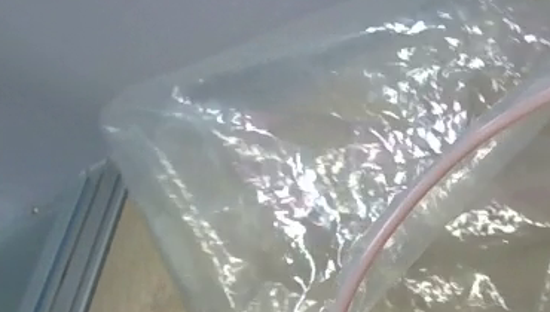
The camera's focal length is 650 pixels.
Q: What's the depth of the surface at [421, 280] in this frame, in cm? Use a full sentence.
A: The distance between the lens and the surface at [421, 280] is 29.9 cm.
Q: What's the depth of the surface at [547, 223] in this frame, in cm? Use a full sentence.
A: The distance between the lens and the surface at [547, 223] is 27.6 cm.
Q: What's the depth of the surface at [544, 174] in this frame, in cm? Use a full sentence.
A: The distance between the lens and the surface at [544, 174] is 29.3 cm.
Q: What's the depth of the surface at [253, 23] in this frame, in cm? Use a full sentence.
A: The distance between the lens and the surface at [253, 23] is 49.4 cm.
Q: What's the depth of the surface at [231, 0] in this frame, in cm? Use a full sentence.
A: The distance between the lens and the surface at [231, 0] is 48.5 cm.
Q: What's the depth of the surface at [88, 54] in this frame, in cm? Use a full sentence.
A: The distance between the lens and the surface at [88, 54] is 53.5 cm.
